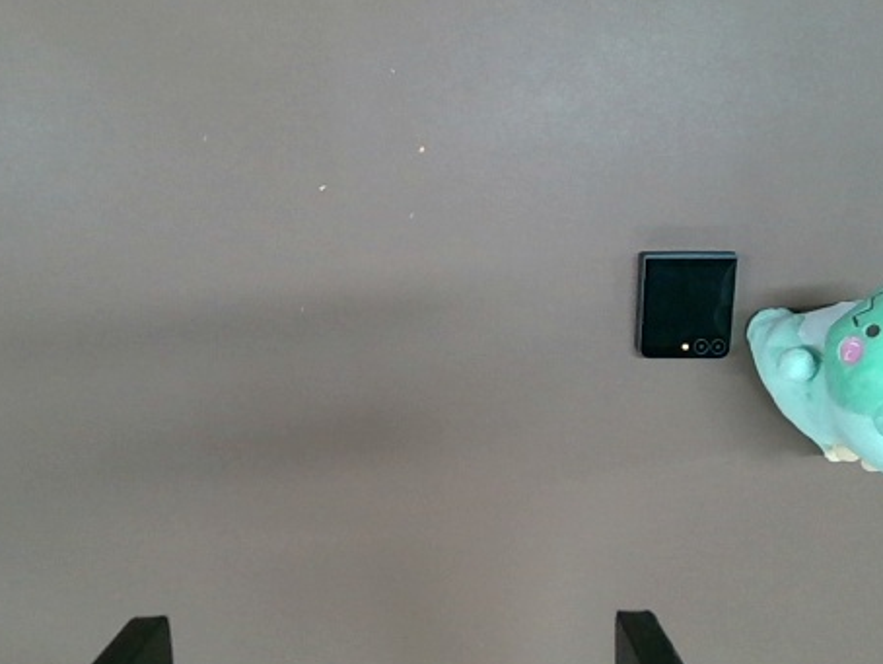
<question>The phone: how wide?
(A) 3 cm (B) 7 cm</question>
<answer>B</answer>
